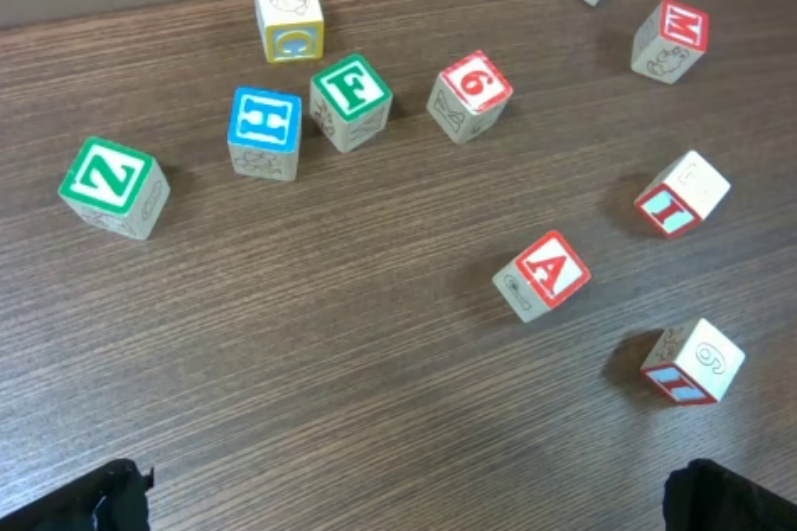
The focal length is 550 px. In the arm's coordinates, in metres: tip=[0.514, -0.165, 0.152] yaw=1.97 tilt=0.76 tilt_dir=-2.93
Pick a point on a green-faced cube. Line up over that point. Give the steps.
Green-faced cube: at (351, 91)
Going straight down, the gripper lands at: (352, 469)
Offset right in the picture ≈ -0.010 m
Offset up in the picture ≈ 0.170 m
Picture right, in the arm's axes = (cos(yaw), sin(yaw)) = (cos(1.97), sin(1.97)) = (-0.389, 0.921)
Picture up, in the arm's axes = (-sin(yaw), cos(yaw)) = (-0.921, -0.389)
Move = offset right × picture right + offset up × picture up = -0.010 × (-0.389, 0.921) + 0.170 × (-0.921, -0.389) = (-0.153, -0.075) m
Target = tip + move = (0.514, -0.165) + (-0.153, -0.075) = (0.361, -0.240) m
Distance to move = √((-0.153)² + (-0.075)²) = 0.170 m
Already lined up (within 0.02 m)? 0.170 ≥ 0.02, so no
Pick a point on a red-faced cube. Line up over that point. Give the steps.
Red-faced cube: at (470, 91)
Going straight down, the gripper lands at: (352, 469)
Offset right in the picture ≈ 0.049 m
Offset up in the picture ≈ 0.180 m
Picture right, in the arm's axes = (cos(yaw), sin(yaw)) = (cos(1.97), sin(1.97)) = (-0.389, 0.921)
Picture up, in the arm's axes = (-sin(yaw), cos(yaw)) = (-0.921, -0.389)
Move = offset right × picture right + offset up × picture up = 0.049 × (-0.389, 0.921) + 0.180 × (-0.921, -0.389) = (-0.185, -0.025) m
Target = tip + move = (0.514, -0.165) + (-0.185, -0.025) = (0.329, -0.190) m
Distance to move = √((-0.185)² + (-0.025)²) = 0.187 m
Already lined up (within 0.02 m)? 0.187 ≥ 0.02, so no
